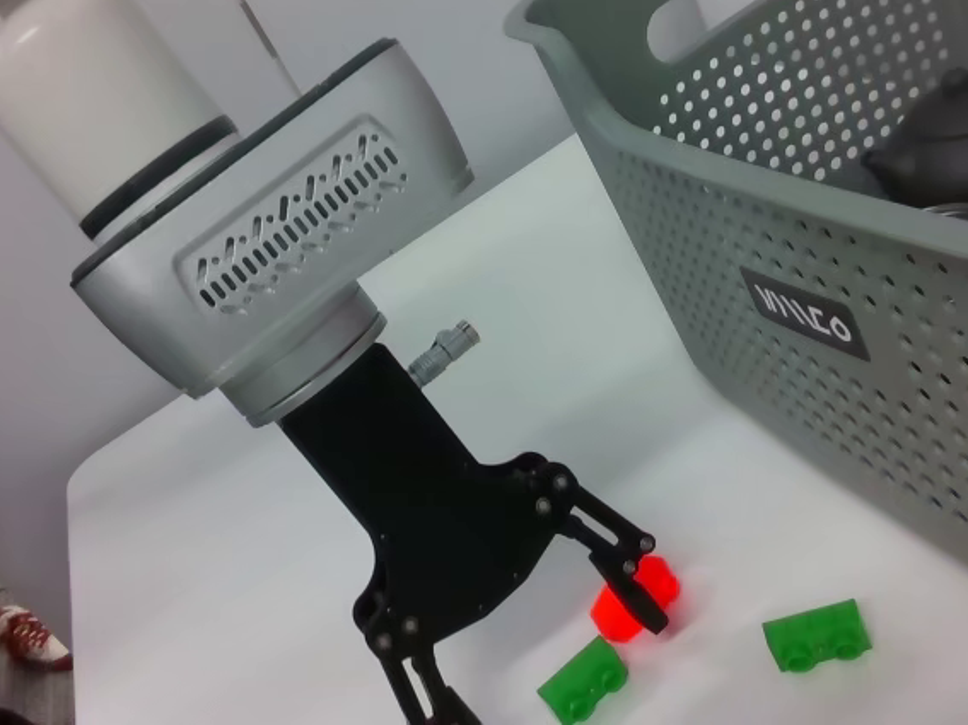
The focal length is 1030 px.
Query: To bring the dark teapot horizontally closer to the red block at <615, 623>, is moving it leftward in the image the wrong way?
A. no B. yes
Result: A
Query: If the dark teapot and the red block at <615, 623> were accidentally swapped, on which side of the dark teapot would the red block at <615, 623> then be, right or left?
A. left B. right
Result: B
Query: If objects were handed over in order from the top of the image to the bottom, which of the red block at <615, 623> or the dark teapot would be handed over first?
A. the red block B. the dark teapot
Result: B
